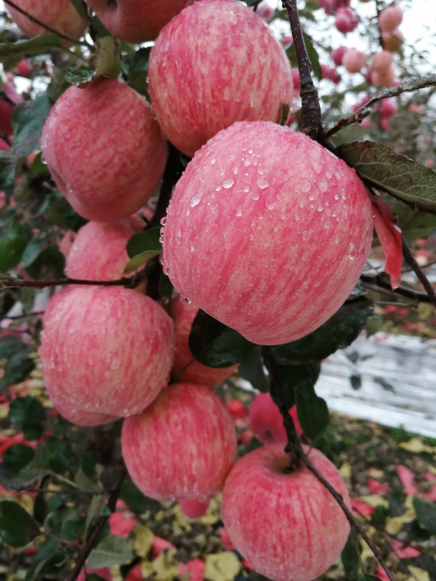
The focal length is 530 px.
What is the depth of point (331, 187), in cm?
18.4
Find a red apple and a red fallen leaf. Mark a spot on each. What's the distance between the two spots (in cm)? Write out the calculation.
Red apple: at (268, 231), depth ~ 18.2 cm
Red fallen leaf: at (388, 239), depth ~ 19.6 cm
Gap in the image plane ~ 4.6 cm
Depth gap = 19.6 - 18.2 = 1.4 cm
Distance = sqrt(gap in the image plane**2 + depth gap**2) = sqrt(4.6**2 + 1.4**2) = 4.8 cm
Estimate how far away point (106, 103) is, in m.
0.265
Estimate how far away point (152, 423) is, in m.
0.290
